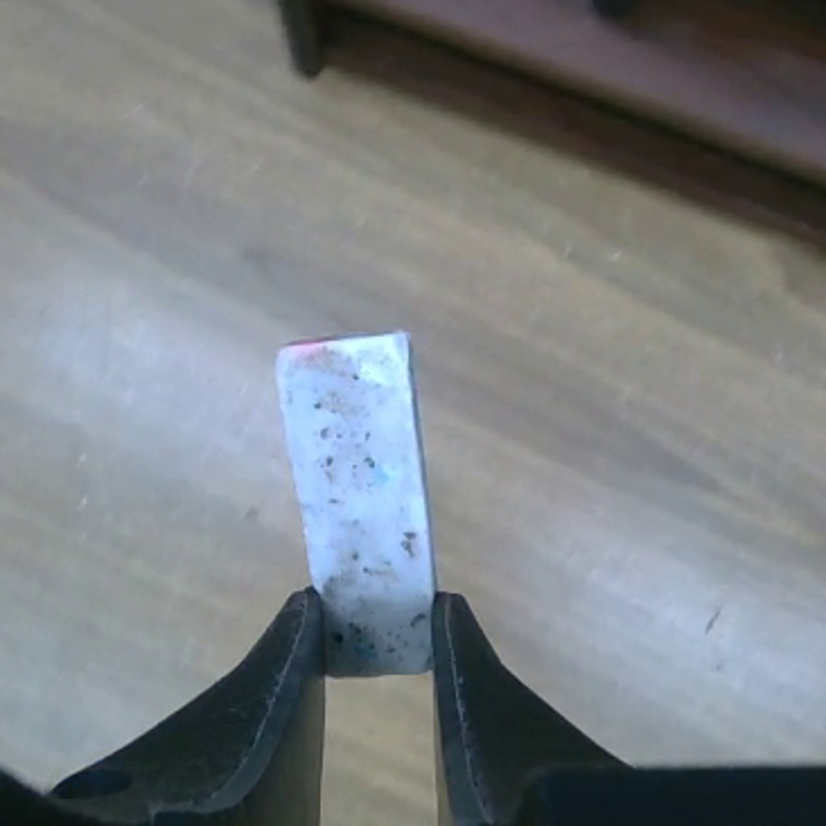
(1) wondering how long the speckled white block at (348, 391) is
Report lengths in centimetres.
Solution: 5.1
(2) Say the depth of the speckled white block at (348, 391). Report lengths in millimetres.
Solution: 134
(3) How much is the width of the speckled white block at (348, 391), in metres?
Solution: 0.019
